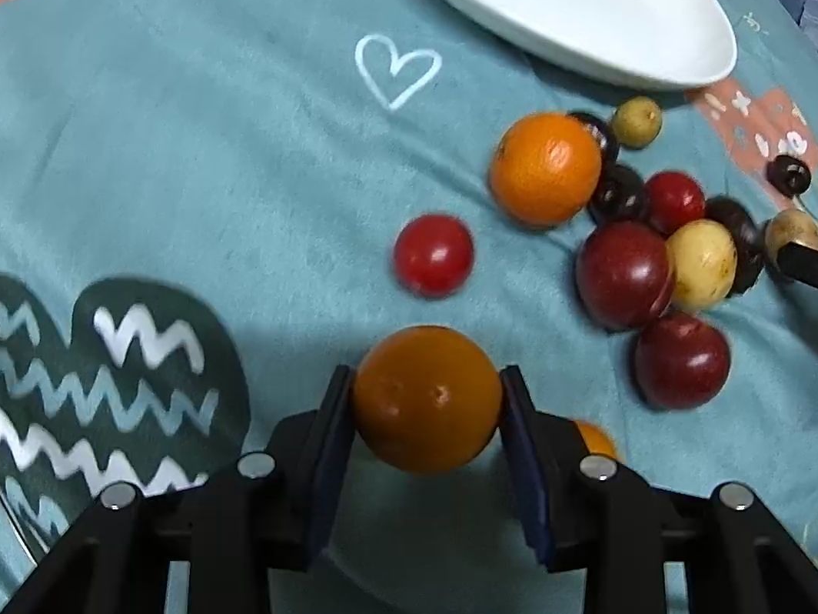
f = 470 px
A gripper closing on the round orange fruit needs an opening of about 0.03 meters.
As for the round orange fruit and the teal-clothed worktop, the farther away is the teal-clothed worktop.
